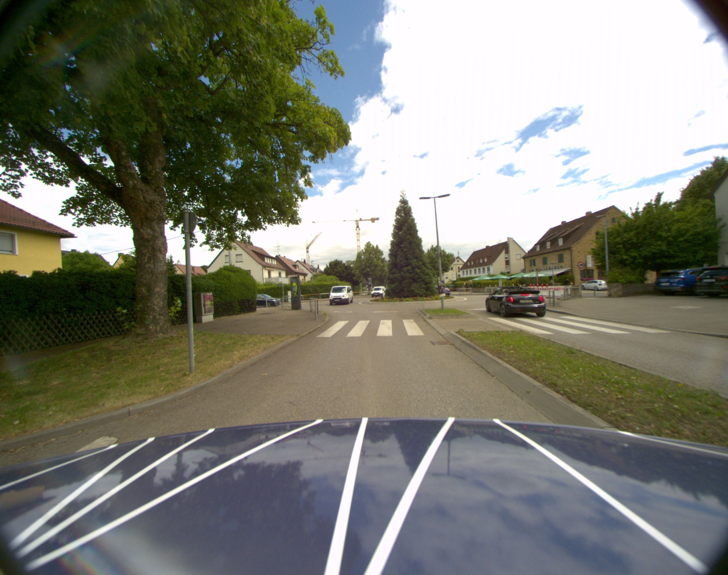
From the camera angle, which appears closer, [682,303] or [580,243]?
[682,303]

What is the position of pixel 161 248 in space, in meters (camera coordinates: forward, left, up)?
(6.87, 5.49, 1.11)

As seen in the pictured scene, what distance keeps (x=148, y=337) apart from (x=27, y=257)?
2132 cm

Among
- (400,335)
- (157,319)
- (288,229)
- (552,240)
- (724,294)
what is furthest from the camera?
(552,240)

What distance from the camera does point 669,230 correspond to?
55.4 ft

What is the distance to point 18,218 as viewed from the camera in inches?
686

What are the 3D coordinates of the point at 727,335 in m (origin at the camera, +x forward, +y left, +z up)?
(6.64, -9.39, -1.18)

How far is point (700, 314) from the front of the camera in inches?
389

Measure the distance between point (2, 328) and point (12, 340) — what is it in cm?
37

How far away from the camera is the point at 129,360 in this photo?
5.49m

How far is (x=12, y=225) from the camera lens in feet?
54.1

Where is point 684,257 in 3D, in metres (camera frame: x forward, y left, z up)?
(16.55, -20.65, 2.14)

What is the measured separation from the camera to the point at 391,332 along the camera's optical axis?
943 cm

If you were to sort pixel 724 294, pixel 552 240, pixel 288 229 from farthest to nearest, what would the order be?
1. pixel 552 240
2. pixel 724 294
3. pixel 288 229

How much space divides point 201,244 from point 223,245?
37.1 inches

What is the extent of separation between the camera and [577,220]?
4452 centimetres

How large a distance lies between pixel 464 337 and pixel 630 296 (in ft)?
60.6

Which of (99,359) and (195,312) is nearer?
(99,359)

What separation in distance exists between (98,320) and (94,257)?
49.7m

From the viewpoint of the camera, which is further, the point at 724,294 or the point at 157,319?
the point at 724,294

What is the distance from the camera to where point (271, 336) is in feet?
29.7

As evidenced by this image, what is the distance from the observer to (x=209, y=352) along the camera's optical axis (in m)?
6.54

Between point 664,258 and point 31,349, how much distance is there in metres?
31.4
